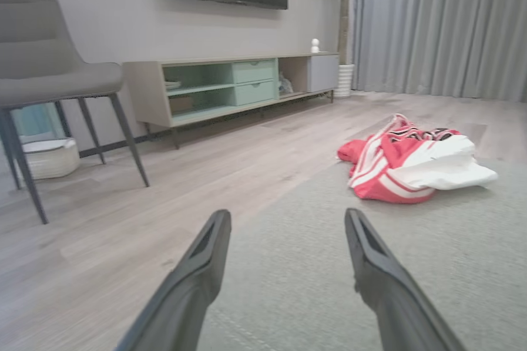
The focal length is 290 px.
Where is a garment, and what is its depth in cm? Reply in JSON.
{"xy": [412, 162], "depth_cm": 33.2}
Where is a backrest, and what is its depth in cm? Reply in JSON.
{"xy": [2, 5], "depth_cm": 101.9}
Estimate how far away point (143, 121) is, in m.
1.824
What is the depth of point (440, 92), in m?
3.395
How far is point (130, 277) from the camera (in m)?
0.780
